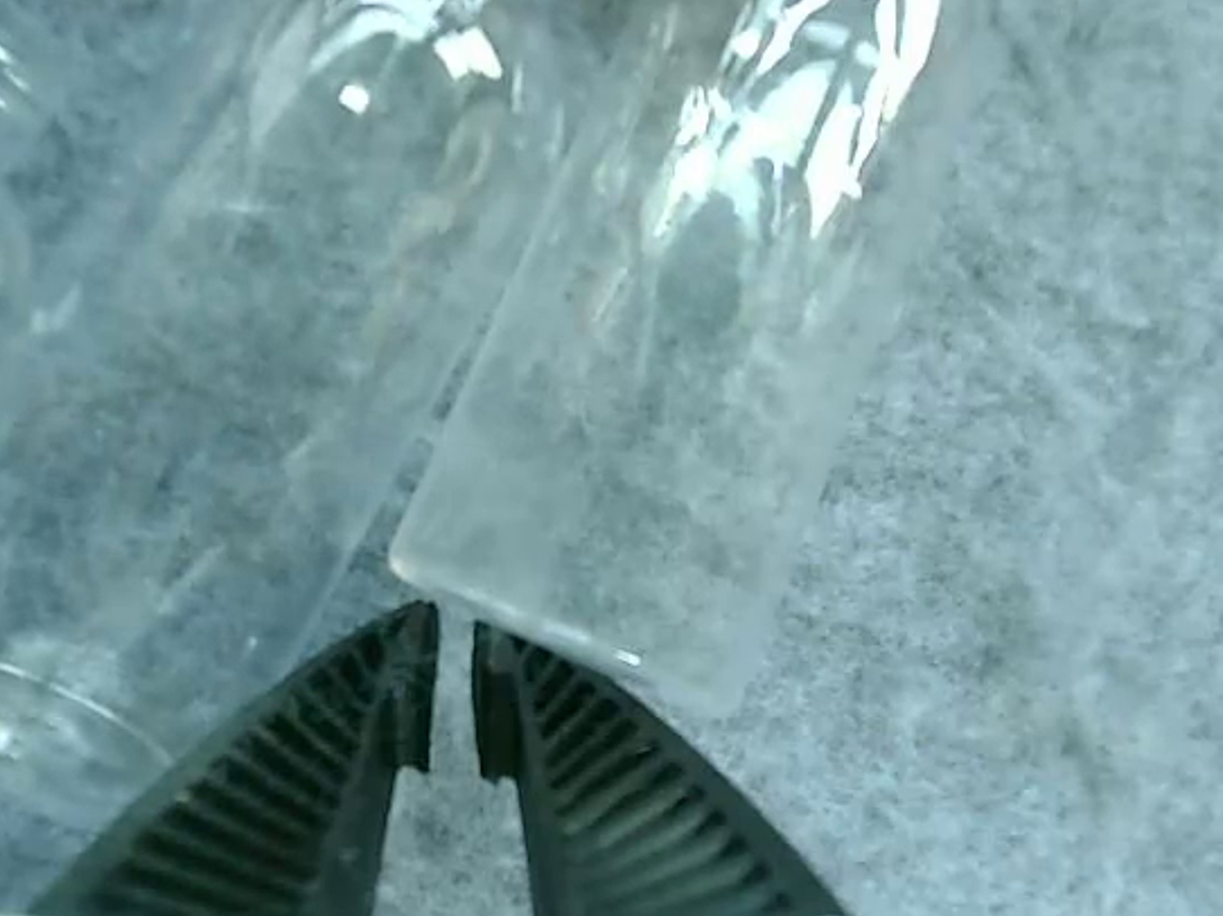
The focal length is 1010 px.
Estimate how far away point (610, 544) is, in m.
0.135
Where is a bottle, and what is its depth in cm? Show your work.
Pixel: (619, 492)
Edges: (551, 196), (880, 335)
Span in pixels = √((880 − 551)² + (335 − 196)²) = 357 px
Physical span ≈ 5.0 cm
Depth = focal length × physical span / span in pixels = 1010 × 5.0 / 357 = 14.1 cm
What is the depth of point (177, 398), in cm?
12.6
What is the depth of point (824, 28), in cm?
14.5
